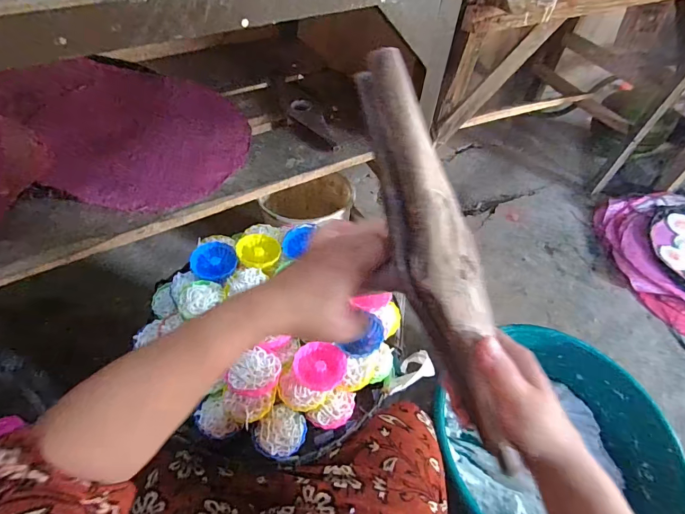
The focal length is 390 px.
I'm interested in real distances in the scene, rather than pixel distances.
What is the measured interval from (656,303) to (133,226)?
128.0 centimetres

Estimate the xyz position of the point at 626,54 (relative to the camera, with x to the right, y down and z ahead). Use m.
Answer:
(0.944, -0.672, 1.289)

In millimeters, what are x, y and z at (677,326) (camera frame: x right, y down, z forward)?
(898, 187, 1037)

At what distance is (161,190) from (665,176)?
1.573 meters

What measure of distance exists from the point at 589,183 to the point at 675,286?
1.470 ft

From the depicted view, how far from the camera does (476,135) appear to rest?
5.164 feet

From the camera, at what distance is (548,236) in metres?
1.217

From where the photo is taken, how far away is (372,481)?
1.883 ft

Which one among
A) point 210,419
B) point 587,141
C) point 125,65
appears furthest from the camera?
point 587,141

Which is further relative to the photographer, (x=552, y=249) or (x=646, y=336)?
(x=552, y=249)

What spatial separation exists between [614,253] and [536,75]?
725 millimetres

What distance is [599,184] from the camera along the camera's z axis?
1.315 metres

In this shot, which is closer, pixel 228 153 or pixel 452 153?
pixel 228 153

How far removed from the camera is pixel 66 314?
1031 millimetres

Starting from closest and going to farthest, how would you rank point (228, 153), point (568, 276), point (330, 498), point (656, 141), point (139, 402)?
1. point (139, 402)
2. point (330, 498)
3. point (228, 153)
4. point (568, 276)
5. point (656, 141)

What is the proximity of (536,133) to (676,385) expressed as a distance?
1.038 m

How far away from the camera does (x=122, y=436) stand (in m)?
0.282

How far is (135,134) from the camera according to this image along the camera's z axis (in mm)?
660

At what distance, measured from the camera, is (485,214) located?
51.08 inches

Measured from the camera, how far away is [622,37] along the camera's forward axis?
128.0 cm

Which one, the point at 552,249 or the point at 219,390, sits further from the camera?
the point at 552,249

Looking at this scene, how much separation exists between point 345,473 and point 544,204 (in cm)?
112.2

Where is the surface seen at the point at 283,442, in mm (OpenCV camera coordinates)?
(-67, 208, 437)
